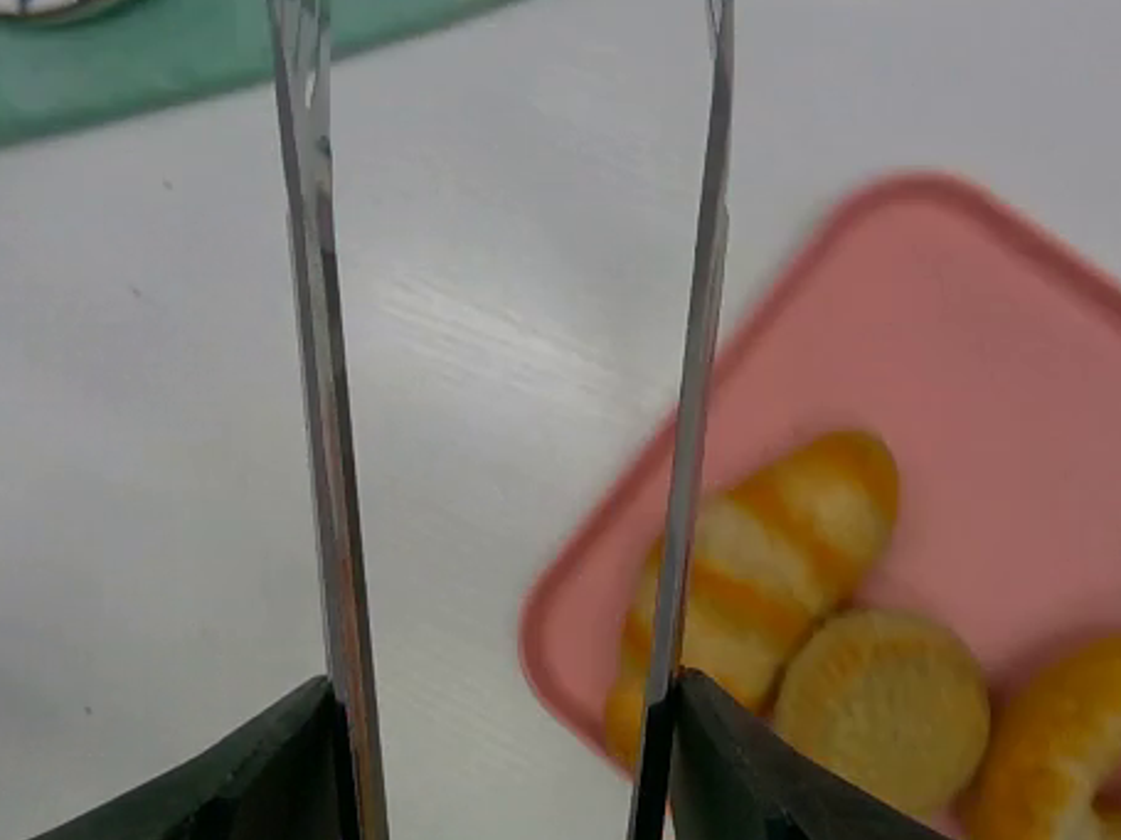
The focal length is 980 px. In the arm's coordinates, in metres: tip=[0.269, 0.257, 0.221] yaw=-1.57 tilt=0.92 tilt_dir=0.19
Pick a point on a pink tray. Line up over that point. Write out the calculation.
Pink tray: at (1065, 434)
Spot straight below the gripper: (651, 640)
Gap right in the picture ≈ 0.128 m
Gap up in the picture ≈ 0.063 m
Picture right, in the arm's axes = (cos(yaw), sin(yaw)) = (cos(-1.57), sin(-1.57)) = (0.001, -1.000)
Picture up, in the arm's axes = (-sin(yaw), cos(yaw)) = (1.000, 0.001)
Move = gap right · picture right + gap up · picture up = 0.128 · (0.001, -1.000) + 0.063 · (1.000, 0.001) = (0.063, -0.128) m
Goal = tip + move = (0.269, 0.257) + (0.063, -0.128) = (0.332, 0.129) m
Length of the move = √(0.063² + (-0.128)²) = 0.143 m
Already lined up (within 0.02 m)? 0.143 ≥ 0.02, so no
